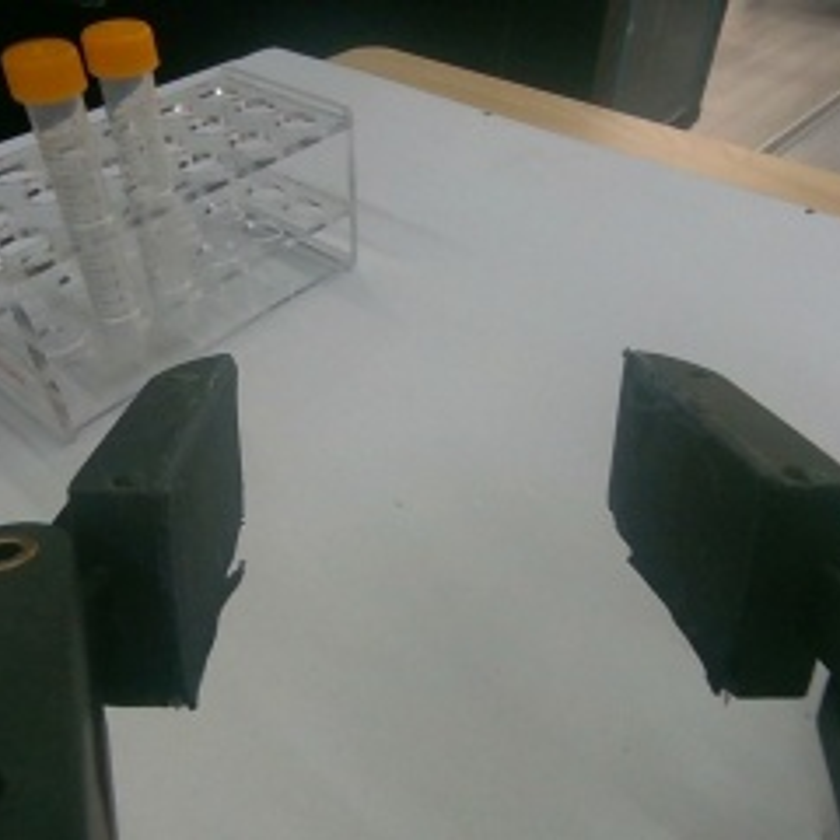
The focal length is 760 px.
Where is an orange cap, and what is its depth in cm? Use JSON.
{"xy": [113, 40], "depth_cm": 22.4}
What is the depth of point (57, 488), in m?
0.256
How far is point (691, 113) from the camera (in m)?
1.918
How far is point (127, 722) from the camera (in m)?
0.196
